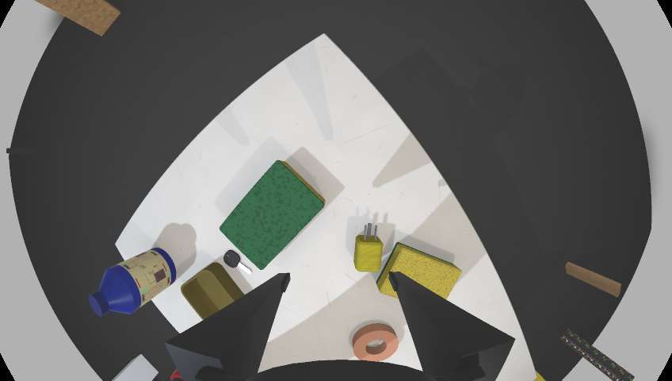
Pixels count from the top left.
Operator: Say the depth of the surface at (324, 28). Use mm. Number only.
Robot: 1073
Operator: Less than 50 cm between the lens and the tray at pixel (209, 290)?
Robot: yes
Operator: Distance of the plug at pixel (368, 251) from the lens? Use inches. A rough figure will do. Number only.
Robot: 10
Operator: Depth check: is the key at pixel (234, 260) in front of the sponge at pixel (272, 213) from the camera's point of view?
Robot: no
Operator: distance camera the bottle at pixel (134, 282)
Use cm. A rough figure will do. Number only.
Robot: 20
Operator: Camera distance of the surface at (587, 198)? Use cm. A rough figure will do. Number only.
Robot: 117
